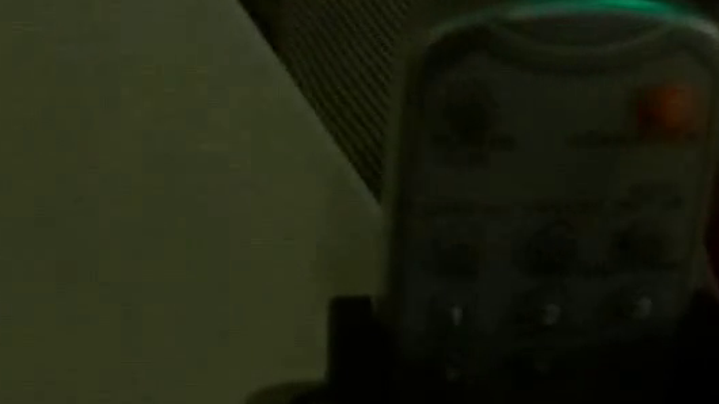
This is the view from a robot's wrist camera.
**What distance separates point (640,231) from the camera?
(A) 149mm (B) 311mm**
A

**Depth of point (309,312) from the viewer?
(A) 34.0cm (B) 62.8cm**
A

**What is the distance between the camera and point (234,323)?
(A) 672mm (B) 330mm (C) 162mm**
B

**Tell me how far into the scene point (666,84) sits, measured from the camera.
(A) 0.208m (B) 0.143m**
B

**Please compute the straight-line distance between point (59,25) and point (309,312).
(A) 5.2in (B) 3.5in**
A

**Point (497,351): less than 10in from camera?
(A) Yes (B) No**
A

